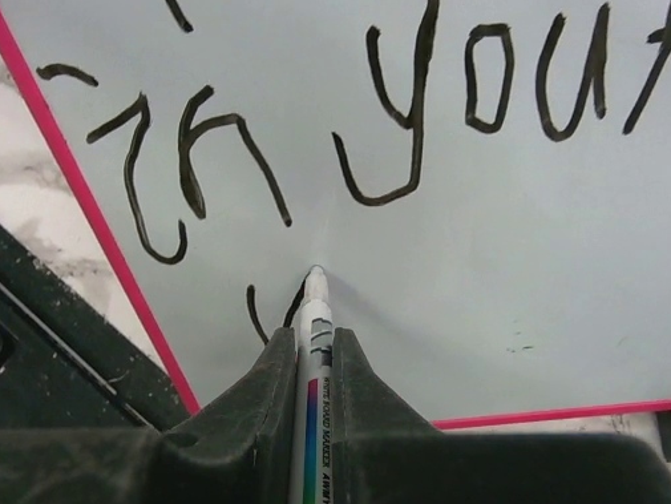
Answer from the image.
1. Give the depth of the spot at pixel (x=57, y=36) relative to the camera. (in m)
0.15 m
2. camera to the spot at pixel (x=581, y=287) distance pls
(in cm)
19 cm
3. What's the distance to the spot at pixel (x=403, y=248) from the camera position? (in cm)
18 cm
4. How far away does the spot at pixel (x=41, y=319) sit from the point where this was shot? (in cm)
32 cm
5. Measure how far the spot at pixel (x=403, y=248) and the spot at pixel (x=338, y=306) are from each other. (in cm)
4 cm
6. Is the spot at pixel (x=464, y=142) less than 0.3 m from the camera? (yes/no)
Yes
